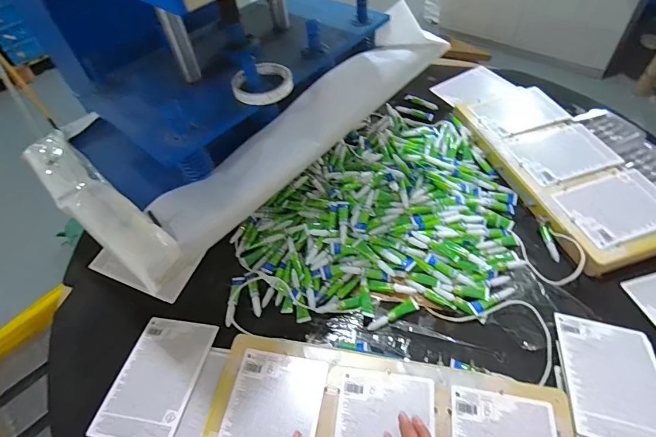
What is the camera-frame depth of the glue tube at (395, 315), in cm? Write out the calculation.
Edges: (366, 327), (417, 302)
Physical span across the view ≈ 8.4 cm
Apparent span = √((417 - 366)² + (327 - 302)²) = 57 px
Focal length ≈ 380 px
Distance from the camera = focal length × physical span / apparent span = 380 × 8.4 / 57 = 56.0 cm
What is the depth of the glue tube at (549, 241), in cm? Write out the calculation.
Edges: (541, 224), (559, 262)
Physical span across the view ≈ 6.9 cm
Apparent span = √((559 - 541)² + (262 - 224)²) = 42 px
Distance from the camera = focal length × physical span / apparent span = 380 × 6.9 / 42 = 62.4 cm
